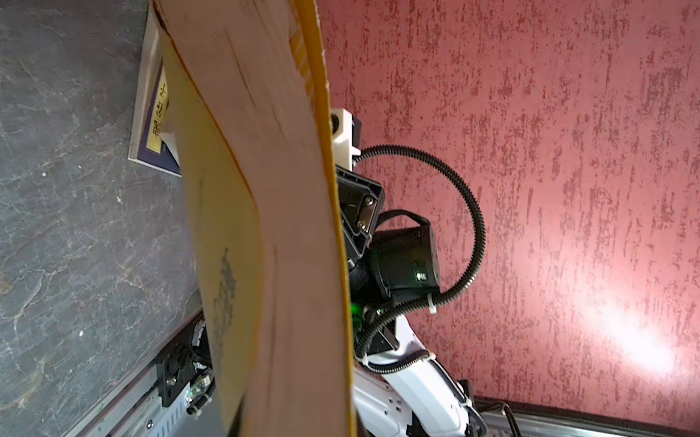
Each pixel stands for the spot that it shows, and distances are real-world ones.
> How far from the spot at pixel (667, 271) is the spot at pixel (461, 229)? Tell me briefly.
About 0.347 m, straight-line.
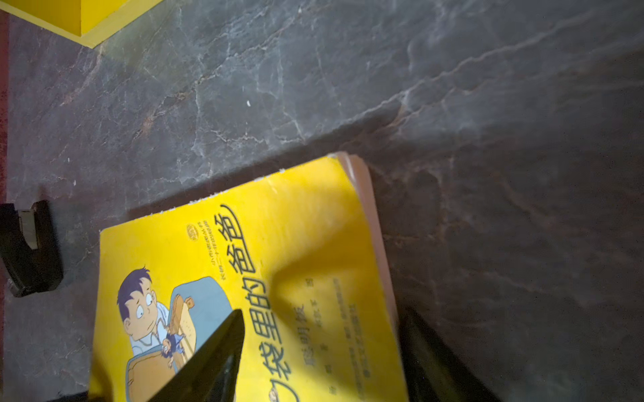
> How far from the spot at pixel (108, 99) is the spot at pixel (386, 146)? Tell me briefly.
About 0.263 m, straight-line.
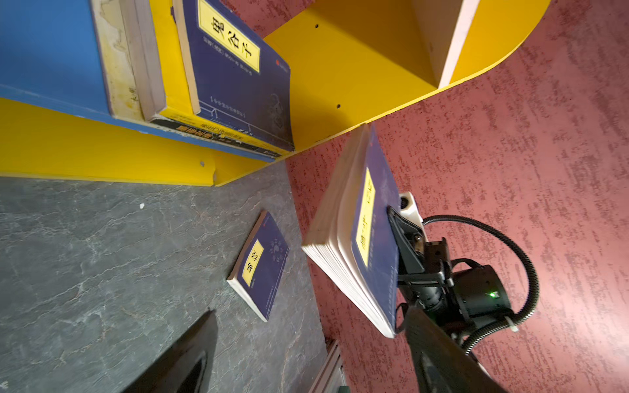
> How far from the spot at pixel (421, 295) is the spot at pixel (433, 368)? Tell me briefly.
About 0.253 m, straight-line.
